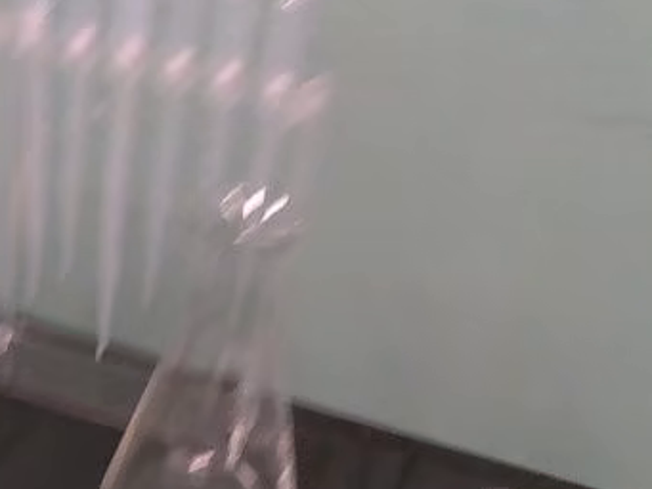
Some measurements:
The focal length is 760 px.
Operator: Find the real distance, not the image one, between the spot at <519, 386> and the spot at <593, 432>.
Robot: About 7.9 cm.
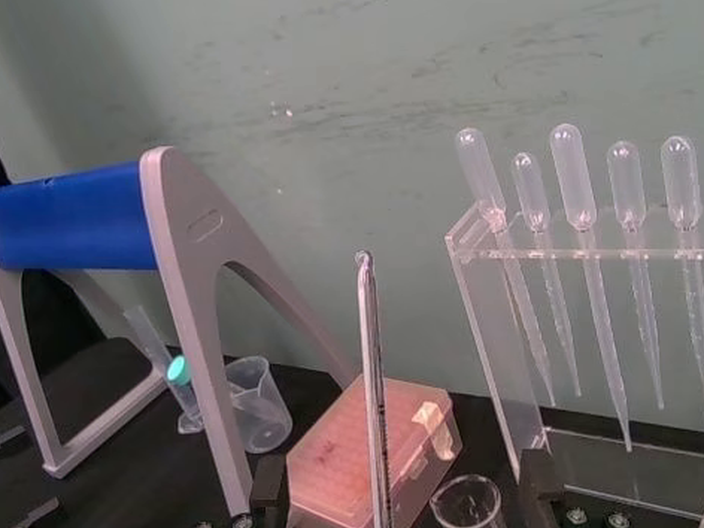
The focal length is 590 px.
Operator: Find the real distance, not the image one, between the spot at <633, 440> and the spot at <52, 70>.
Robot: About 109.5 cm.
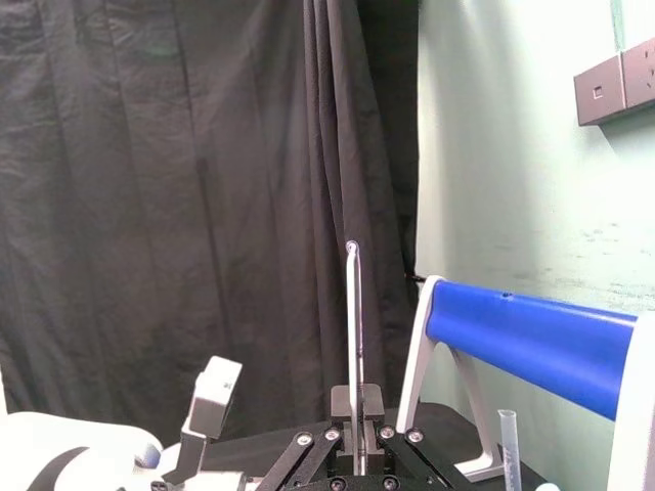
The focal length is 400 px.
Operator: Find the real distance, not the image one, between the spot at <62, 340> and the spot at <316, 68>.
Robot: About 104.9 cm.
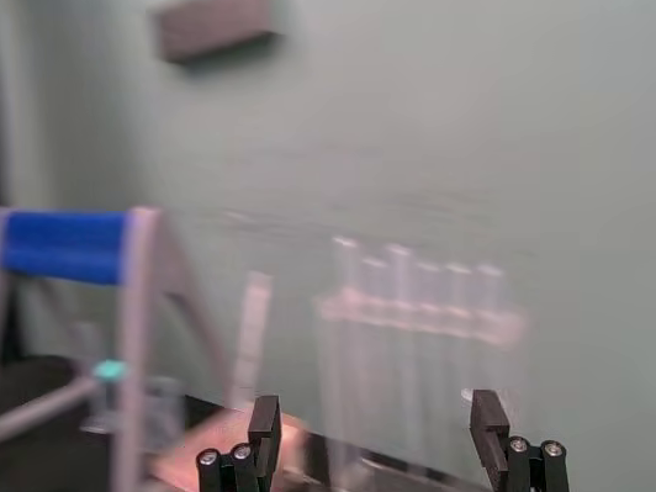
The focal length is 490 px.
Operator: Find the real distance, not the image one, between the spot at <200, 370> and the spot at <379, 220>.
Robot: About 60.1 cm.
